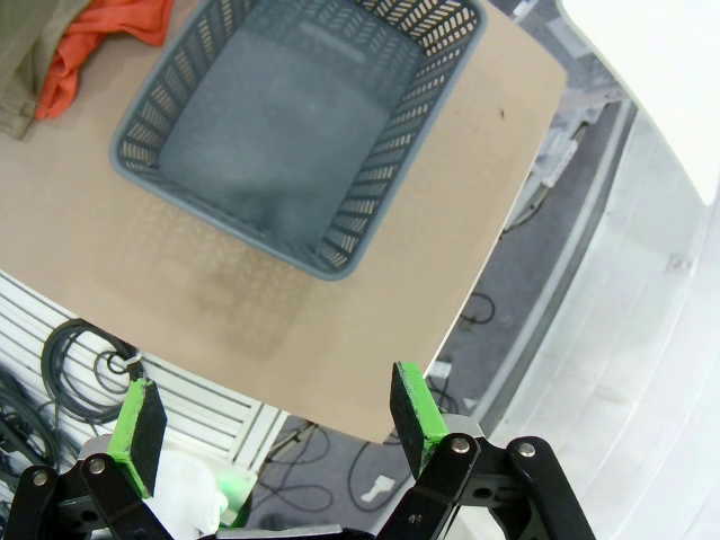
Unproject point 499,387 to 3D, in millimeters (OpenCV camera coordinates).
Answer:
(547, 454, 1495)

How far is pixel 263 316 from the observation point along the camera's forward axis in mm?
469

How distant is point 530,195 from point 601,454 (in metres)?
0.964

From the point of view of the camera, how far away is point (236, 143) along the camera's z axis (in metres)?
0.431

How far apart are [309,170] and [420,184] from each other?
125mm

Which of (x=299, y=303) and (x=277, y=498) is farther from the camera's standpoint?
(x=277, y=498)

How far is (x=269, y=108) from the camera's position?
0.442 m

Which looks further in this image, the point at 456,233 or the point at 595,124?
the point at 595,124

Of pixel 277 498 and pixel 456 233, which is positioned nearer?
pixel 456 233

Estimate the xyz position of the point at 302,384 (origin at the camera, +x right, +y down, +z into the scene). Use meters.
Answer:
(-0.068, 0.137, 0.473)

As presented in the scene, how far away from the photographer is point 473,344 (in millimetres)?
1488

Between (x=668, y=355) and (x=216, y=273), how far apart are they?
1.331 m

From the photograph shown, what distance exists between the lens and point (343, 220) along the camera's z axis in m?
0.415

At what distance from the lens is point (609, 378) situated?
3.938 ft

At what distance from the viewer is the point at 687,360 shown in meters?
0.978

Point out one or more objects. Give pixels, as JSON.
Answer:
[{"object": "orange garment", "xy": [95, 38]}]

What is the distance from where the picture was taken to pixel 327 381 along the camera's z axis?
18.52 inches

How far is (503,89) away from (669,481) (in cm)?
120.6
